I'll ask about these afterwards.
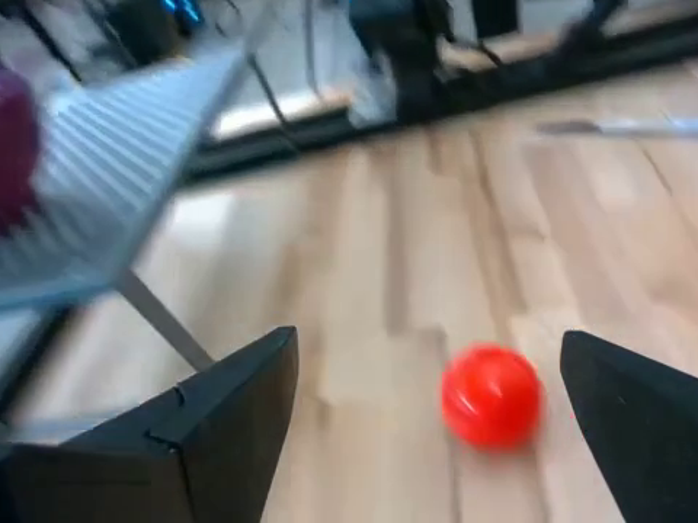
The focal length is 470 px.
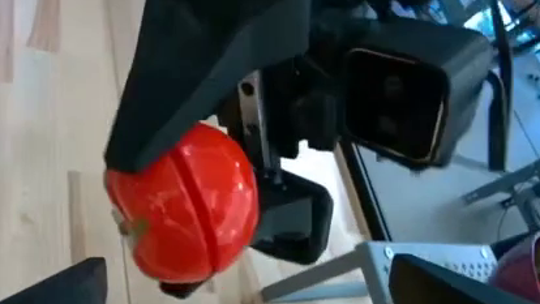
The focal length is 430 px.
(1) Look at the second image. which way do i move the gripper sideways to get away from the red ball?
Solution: right
